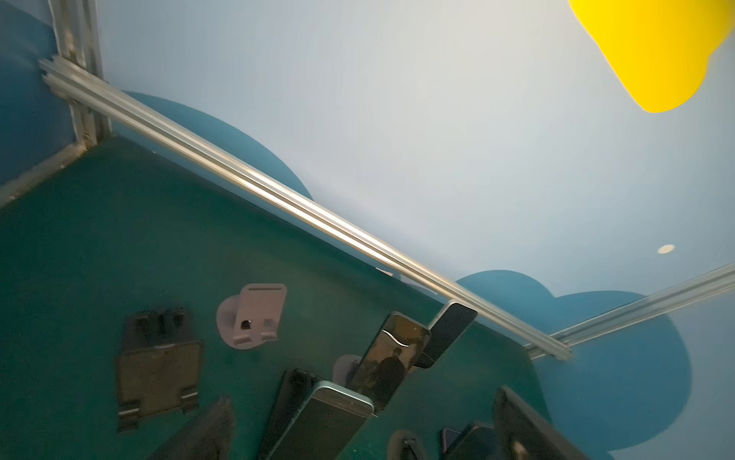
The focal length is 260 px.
- Looking at the image, is the empty grey stand at (255, 314) situated on the gripper's left or right? Use a full sentence.
- Horizontally, the empty grey stand at (255, 314) is offset from the gripper to the left.
- What's the spacing between the jaw tips and the black stand at (157, 370)? Reply in plain English.
- Distance from the fingertips to the black stand at (157, 370): 25.8 cm.
- How far is the empty grey stand at (255, 314) beyond where the jaws currently end, along the gripper axis? Use a full sentence.
- Ignoring sideways offset, the empty grey stand at (255, 314) is ahead of the fingertips along the approach axis by 20.9 cm.
